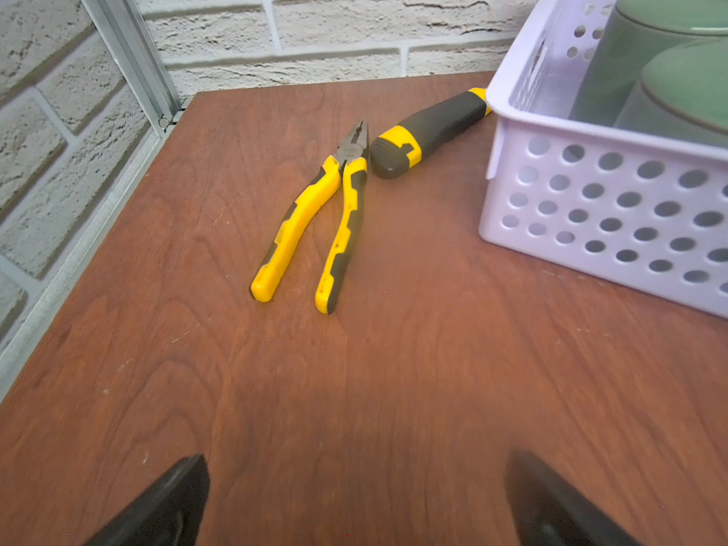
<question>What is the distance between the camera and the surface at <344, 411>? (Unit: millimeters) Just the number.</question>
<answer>159</answer>
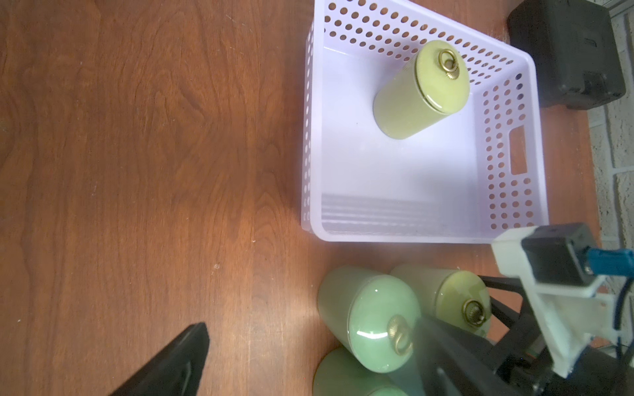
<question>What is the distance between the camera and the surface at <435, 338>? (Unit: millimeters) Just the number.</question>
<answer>78</answer>
